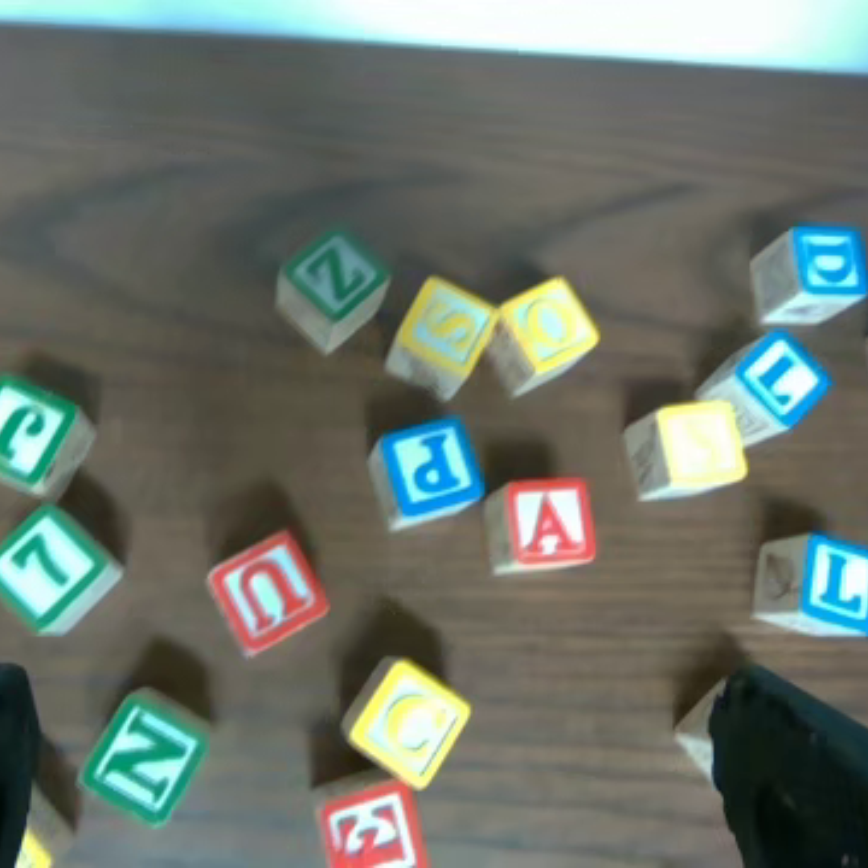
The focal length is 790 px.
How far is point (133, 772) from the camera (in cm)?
23.5
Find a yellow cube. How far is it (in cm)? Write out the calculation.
Position in the image: (447, 326)
Edges: (417, 384), (465, 292)
Size in the image = √((465 − 417)² + (384 − 292)²) = 104 px
Actual size ≈ 3.9 cm
Depth = focal length × actual size ÷ size in the image = 790 × 3.9 ÷ 104 = 29.6 cm
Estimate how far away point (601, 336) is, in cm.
32.7
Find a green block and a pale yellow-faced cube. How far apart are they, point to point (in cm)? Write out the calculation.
Green block: at (141, 767), depth ≈ 23.5 cm
Pale yellow-faced cube: at (683, 442), depth ≈ 28.7 cm
Offset across the image ≈ 20.8 cm
Depth offset = 28.7 − 23.5 = 5.2 cm
Straight-line distance = √(offset across the image² + depth offset²) = √(20.8² + 5.2²) = 21.4 cm
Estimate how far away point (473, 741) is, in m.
0.28
